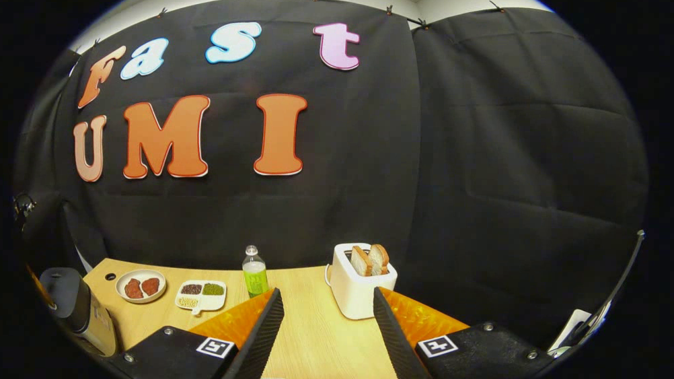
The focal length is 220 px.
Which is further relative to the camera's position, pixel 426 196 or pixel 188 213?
pixel 426 196

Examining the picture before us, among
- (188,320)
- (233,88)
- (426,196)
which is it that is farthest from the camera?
(426,196)

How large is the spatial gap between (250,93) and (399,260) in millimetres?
999

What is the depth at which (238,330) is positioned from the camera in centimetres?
8.1

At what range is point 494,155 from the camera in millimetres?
567

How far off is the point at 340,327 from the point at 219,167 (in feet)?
2.08

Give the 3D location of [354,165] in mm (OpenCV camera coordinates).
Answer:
(63, -97, 780)

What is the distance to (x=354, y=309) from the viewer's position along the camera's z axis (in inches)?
16.99

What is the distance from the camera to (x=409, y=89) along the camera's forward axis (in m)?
0.81

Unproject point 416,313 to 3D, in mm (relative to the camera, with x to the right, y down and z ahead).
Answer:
(47, 80, 100)

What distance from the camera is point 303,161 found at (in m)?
0.72

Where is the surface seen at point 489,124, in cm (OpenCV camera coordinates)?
(52.7, -25.7, 57.7)

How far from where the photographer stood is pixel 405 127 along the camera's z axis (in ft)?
2.72

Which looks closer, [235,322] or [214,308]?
[235,322]

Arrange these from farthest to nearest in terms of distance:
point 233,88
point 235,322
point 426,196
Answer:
point 426,196
point 233,88
point 235,322

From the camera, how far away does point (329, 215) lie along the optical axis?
0.78 metres

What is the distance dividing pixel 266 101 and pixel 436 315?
727mm

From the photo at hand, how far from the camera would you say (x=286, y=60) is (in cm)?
62.0

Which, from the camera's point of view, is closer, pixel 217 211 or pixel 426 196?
pixel 217 211

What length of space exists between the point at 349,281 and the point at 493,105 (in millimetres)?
773

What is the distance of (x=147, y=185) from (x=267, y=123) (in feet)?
1.65

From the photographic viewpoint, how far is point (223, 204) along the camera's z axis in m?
0.65

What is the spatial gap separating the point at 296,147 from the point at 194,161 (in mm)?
353
